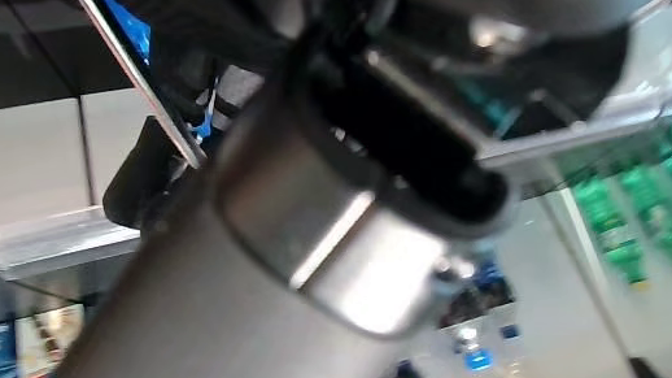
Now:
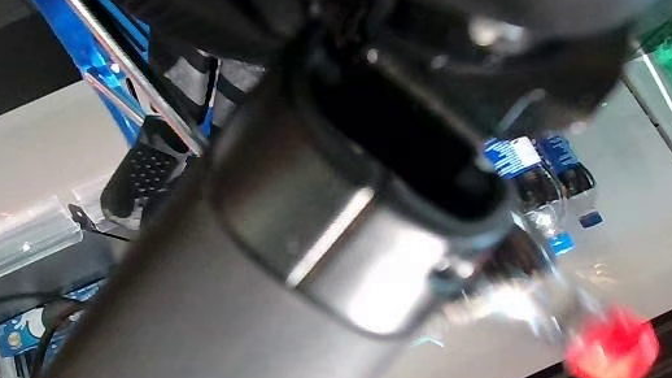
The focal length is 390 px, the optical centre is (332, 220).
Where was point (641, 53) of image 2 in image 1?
[563, 187]
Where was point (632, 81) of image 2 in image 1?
[554, 210]
